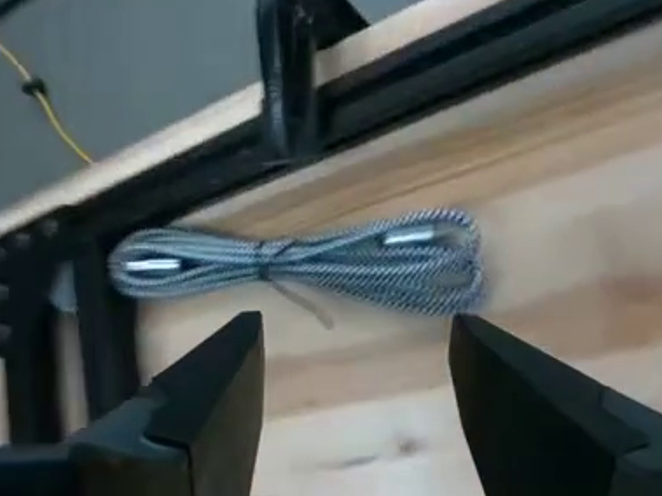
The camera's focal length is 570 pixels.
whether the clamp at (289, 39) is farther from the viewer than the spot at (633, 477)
yes
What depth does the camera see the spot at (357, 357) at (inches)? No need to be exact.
7 in
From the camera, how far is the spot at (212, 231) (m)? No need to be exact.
0.22 m
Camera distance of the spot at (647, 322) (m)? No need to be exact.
0.16 m
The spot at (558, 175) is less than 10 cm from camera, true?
no
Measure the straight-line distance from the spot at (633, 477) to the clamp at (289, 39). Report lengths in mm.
156 mm
